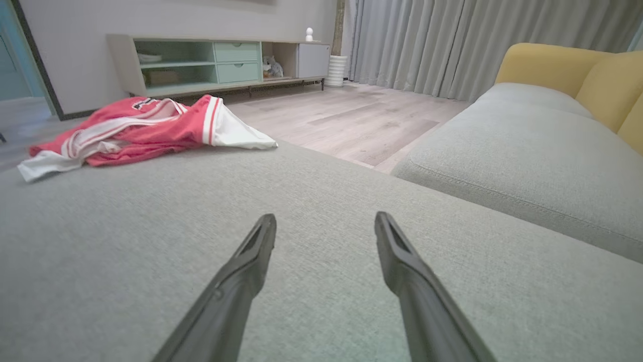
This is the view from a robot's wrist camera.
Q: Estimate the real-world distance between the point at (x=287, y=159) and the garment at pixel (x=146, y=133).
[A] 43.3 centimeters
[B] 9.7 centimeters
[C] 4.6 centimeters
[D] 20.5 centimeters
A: D
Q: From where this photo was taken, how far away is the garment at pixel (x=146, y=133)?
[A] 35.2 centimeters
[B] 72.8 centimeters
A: A
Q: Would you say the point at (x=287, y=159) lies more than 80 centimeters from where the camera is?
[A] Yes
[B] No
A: B
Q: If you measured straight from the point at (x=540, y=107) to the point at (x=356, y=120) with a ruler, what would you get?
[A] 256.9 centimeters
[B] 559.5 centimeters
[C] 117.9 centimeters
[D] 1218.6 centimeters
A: C
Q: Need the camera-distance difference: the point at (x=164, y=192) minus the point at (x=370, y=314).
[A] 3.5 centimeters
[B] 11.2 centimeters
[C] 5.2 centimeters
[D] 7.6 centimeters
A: B
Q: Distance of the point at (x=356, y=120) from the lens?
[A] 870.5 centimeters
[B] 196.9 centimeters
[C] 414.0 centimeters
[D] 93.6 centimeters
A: B
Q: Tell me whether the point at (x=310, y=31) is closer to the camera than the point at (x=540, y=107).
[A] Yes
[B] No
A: B
